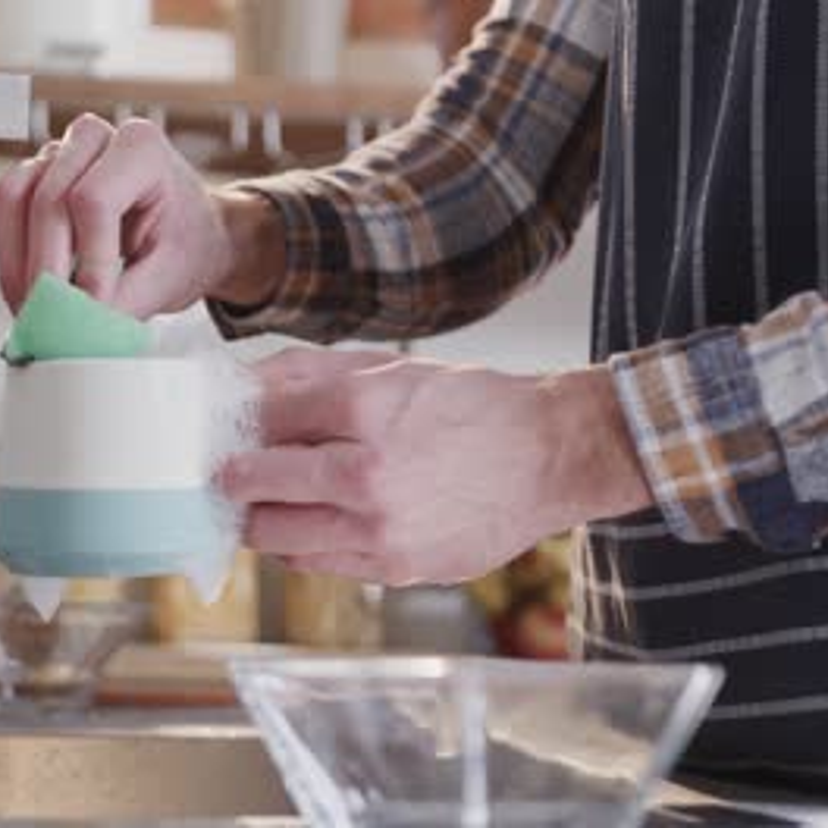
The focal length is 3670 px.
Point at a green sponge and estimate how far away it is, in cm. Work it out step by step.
Pixel: (70, 327)
Edges: (14, 324), (148, 337)
Apparent size = sqrt((148 - 14)**2 + (337 - 324)**2) = 135 px
True size ~ 6.0 cm
Depth = focal length * true size / apparent size = 3670 * 6.0 / 135 = 163.1 cm
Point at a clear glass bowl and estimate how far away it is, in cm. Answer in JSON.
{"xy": [45, 653], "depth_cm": 263.6}
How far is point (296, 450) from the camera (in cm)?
167.8
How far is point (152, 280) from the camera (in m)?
1.98
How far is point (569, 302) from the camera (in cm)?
358.4
